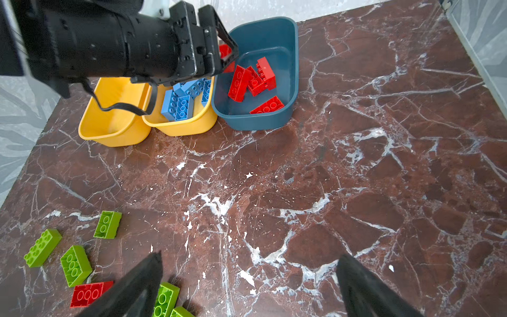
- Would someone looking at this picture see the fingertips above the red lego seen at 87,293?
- Yes.
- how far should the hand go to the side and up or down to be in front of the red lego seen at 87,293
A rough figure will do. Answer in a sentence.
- In the plane perpendicular to the gripper's axis, the tool must move to align with the red lego seen at 87,293 by 28 centimeters to the left and 25 centimeters down.
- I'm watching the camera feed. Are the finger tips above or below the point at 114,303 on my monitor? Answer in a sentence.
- The finger tips appear above the point at 114,303 in the image.
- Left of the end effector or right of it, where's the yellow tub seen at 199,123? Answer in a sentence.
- Measured against the claw, the yellow tub seen at 199,123 lies left.
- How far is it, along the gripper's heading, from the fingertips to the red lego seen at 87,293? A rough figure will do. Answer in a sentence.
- The forward distance from the fingertips along the gripper's axis to the red lego seen at 87,293 is 12 centimeters.
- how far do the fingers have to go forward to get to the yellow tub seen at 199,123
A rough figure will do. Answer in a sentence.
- Projected onto the approach axis, the distance from the fingertips to the yellow tub seen at 199,123 comes to 30 centimeters.
